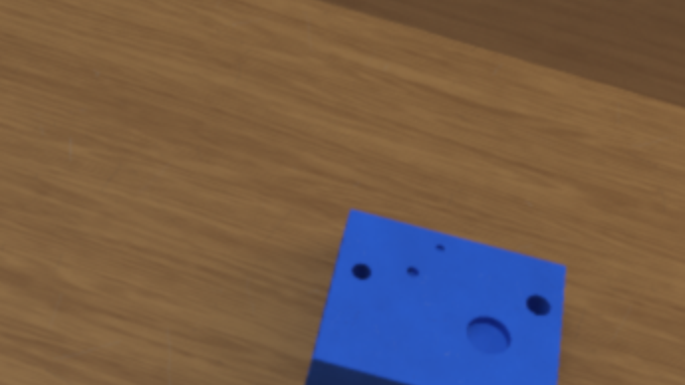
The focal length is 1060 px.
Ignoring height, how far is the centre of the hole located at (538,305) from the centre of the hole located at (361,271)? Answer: 104 millimetres
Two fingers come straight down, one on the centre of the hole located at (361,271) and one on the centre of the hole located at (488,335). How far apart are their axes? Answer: 80 millimetres
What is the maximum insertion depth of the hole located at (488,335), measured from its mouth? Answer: 7 millimetres
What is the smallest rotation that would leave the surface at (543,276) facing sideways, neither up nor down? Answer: 90°
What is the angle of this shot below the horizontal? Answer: 48°
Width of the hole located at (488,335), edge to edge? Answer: 26 millimetres
